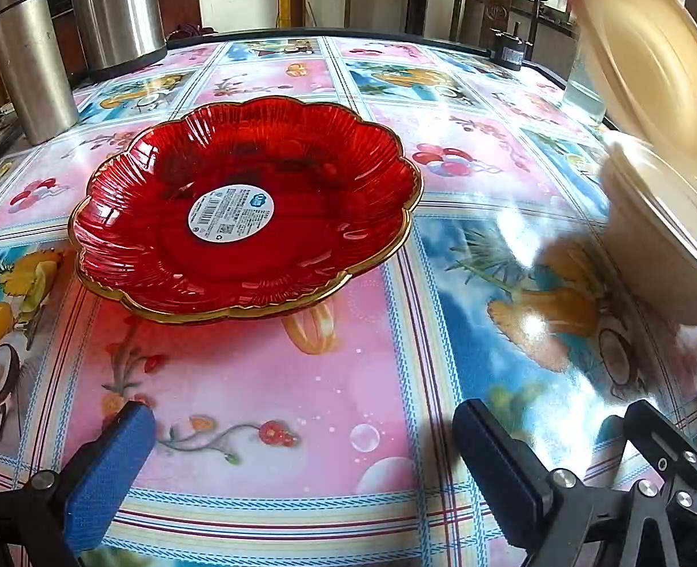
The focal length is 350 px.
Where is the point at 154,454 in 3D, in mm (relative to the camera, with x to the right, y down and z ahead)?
(-63, 57, 94)

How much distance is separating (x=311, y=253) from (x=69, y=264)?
126 millimetres

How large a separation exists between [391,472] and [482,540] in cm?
4.1

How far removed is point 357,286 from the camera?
0.145 meters

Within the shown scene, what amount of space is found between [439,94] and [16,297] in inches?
14.72

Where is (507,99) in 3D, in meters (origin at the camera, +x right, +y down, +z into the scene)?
(0.190, -0.212, 0.340)

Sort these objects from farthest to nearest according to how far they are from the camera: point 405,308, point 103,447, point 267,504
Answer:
point 405,308 → point 267,504 → point 103,447

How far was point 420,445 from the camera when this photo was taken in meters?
0.107

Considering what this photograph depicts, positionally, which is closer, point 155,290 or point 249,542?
point 249,542

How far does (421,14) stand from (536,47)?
68.6cm

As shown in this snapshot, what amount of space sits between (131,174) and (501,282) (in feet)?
0.645

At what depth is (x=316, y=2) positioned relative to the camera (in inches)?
65.18

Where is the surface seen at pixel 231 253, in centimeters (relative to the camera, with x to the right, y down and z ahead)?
(-5.2, -1.4, 15.0)

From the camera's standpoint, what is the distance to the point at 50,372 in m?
0.103

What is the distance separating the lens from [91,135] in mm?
229

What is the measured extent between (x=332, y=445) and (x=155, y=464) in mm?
59

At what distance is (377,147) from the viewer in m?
0.170

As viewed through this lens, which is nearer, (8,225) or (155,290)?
(155,290)

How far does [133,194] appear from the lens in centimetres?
15.7

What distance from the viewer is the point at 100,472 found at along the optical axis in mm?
61

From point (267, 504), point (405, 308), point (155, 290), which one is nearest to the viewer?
point (267, 504)

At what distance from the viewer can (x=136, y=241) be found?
0.143m
